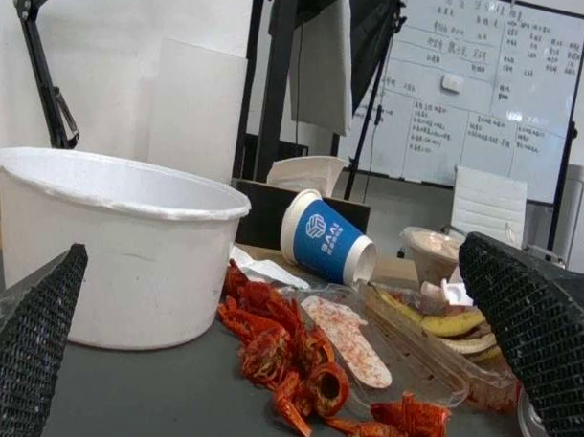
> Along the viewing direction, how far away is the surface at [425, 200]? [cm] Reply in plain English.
Looking through the camera, the surface at [425, 200] is about 310.0 cm away.
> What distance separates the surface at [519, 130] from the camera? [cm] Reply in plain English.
From the lens, the surface at [519, 130] is about 286.7 cm away.
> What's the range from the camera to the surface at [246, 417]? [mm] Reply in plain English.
The surface at [246, 417] sits 297 mm from the camera.
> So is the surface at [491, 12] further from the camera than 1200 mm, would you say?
yes
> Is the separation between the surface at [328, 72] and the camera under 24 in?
no
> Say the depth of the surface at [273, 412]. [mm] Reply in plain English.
The camera is separated from the surface at [273, 412] by 310 mm.
